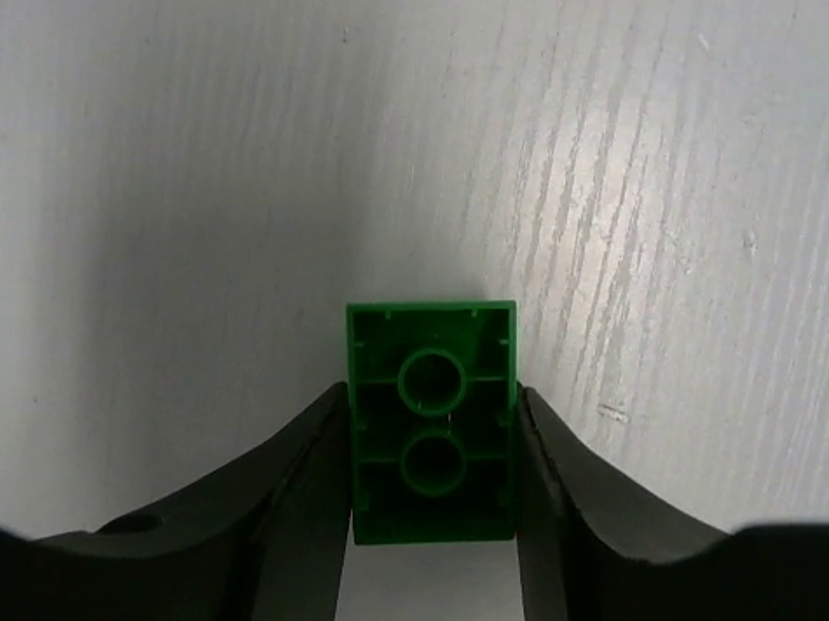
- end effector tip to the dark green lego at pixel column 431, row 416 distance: 20 mm
